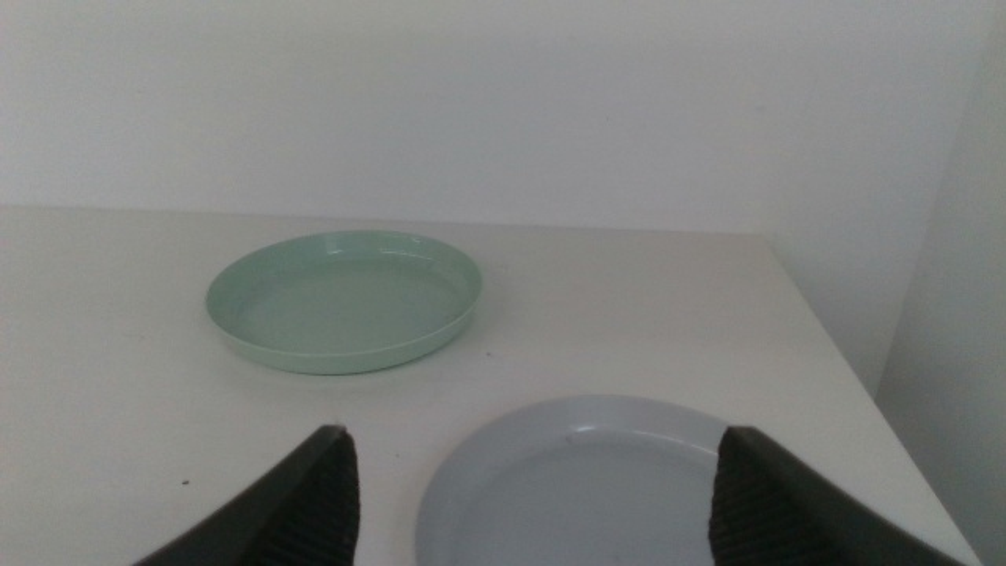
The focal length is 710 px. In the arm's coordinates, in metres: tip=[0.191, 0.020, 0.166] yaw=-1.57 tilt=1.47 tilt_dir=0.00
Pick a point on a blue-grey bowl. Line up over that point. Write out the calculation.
Blue-grey bowl: at (590, 481)
Spot straight below the gripper: below the image
Offset right in the image ≈ 0.039 m
Offset up in the image ≈ 0.180 m
Image right, in the arm's axes = (cos(yaw), sin(yaw)) = (cos(-1.57), sin(-1.57)) = (0.001, -1.000)
Image up, in the arm's axes = (-sin(yaw), cos(yaw)) = (1.000, 0.001)
Move = offset right * image right + offset up * image up = 0.039 * (0.001, -1.000) + 0.180 * (1.000, 0.001) = (0.180, -0.039) m
Target = tip + move = (0.191, 0.020) + (0.180, -0.039) = (0.371, -0.019) m
Length of the move = sqrt(0.180^2 + (-0.039)^2) = 0.184 m
Already lined up (within 0.02 m)? 0.184 >= 0.02, so no
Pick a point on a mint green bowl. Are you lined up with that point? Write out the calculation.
Mint green bowl: at (348, 299)
Spot straight below the gripper: below the image
Offset right in the image ≈ -0.116 m
Offset up in the image ≈ 0.364 m
Image right, in the arm's axes = (cos(yaw), sin(yaw)) = (cos(-1.57), sin(-1.57)) = (0.001, -1.000)
Image up, in the arm's axes = (-sin(yaw), cos(yaw)) = (1.000, 0.001)
Move = offset right * image right + offset up * image up = -0.116 * (0.001, -1.000) + 0.364 * (1.000, 0.001) = (0.364, 0.116) m
Target = tip + move = (0.191, 0.020) + (0.364, 0.116) = (0.555, 0.136) m
Length of the move = sqrt(0.364^2 + 0.116^2) = 0.382 m
Lined up (within 0.02 m)? 0.382 >= 0.02, so no
